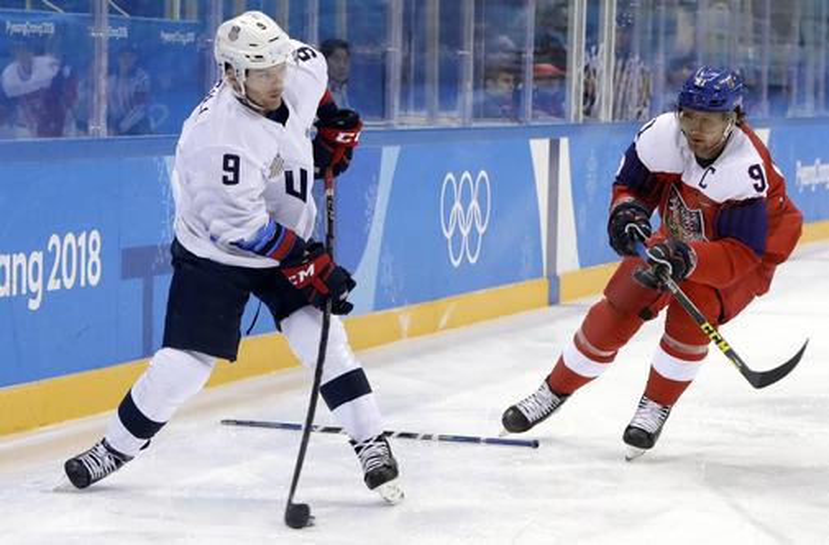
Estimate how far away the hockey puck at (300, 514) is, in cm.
823.4
